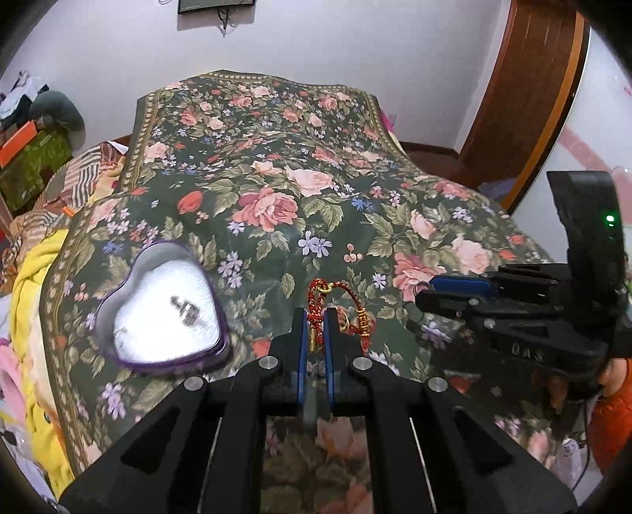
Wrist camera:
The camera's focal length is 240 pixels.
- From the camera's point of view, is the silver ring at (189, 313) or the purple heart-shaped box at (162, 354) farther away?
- the silver ring
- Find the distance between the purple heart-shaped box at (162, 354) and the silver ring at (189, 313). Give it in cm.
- 3.4 cm
